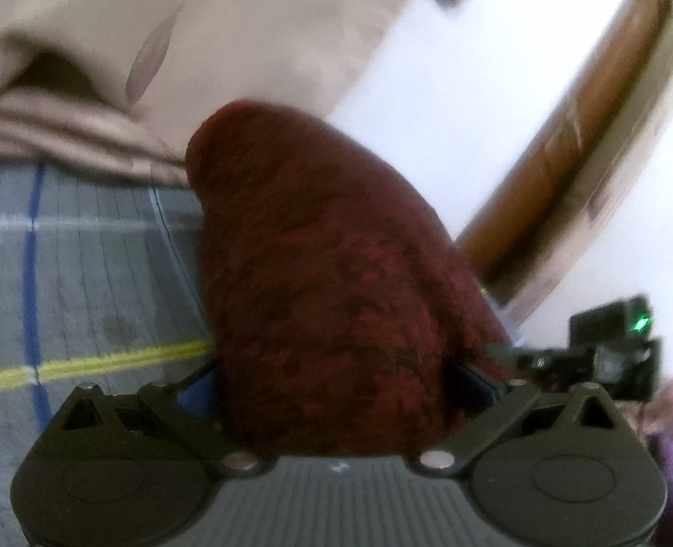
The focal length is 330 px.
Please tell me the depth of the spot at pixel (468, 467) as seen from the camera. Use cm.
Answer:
approx. 6 cm
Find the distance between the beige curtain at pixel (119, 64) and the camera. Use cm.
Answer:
approx. 19 cm
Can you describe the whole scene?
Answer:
A dark gripper is at the bottom of the view, with a fuzzy dark red cloth bunched up between its jaws. Behind it are a grey fabric with coloured stripes, a beige fabric and a white wall with a brown wooden beam. A black device with a small green light is at the right.
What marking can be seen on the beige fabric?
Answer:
It has a leaf-shaped marking.
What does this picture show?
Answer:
It shows a gripper at a bunched-up dark red cloth, with striped grey fabric and beige fabric behind it.
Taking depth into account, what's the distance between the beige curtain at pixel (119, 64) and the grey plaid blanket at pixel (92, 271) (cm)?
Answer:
approx. 18 cm
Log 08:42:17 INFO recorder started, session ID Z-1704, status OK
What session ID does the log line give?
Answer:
Z-1704
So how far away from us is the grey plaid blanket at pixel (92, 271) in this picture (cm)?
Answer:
approx. 15 cm
